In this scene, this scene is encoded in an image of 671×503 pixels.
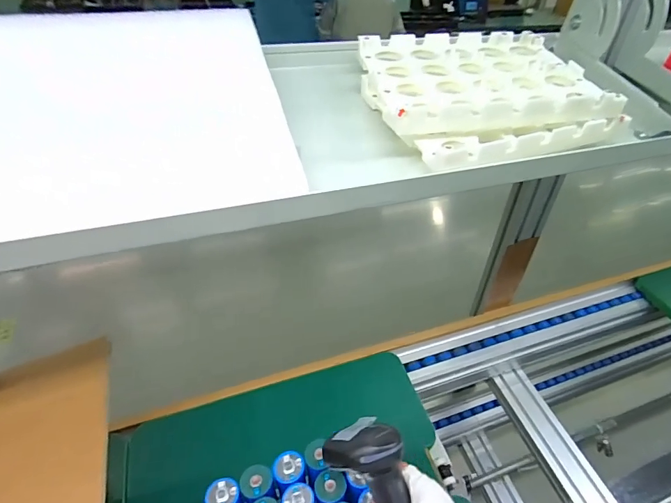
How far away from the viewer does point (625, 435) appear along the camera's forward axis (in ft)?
4.806

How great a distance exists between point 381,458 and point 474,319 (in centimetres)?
56.1

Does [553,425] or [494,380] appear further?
[494,380]

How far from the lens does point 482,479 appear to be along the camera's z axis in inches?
45.19

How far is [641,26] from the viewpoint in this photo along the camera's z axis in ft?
1.752

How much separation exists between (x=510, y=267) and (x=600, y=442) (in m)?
0.864

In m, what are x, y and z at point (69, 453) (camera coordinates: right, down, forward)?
(-0.277, 0.214, 0.471)

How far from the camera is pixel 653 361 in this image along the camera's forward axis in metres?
1.327

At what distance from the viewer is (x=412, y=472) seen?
0.440m

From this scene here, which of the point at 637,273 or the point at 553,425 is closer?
the point at 553,425

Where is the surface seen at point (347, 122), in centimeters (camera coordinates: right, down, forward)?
(1.5, -13.4, 43.1)

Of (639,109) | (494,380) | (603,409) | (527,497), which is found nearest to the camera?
(639,109)

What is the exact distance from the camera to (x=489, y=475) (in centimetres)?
115.6

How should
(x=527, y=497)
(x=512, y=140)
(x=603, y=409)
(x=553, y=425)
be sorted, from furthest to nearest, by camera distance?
(x=603, y=409) > (x=527, y=497) > (x=553, y=425) > (x=512, y=140)

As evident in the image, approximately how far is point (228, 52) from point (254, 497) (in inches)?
20.15

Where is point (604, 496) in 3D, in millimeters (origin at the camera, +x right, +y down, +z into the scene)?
(529, 481, 760)

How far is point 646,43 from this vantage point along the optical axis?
20.94 inches

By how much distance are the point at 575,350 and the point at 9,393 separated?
4.463 feet

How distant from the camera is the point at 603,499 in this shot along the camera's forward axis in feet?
2.473

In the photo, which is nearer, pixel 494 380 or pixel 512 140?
pixel 512 140

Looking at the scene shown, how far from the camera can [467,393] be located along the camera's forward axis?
1190 millimetres

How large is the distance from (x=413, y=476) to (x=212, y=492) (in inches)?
10.29

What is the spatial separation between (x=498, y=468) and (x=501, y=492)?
0.213 ft
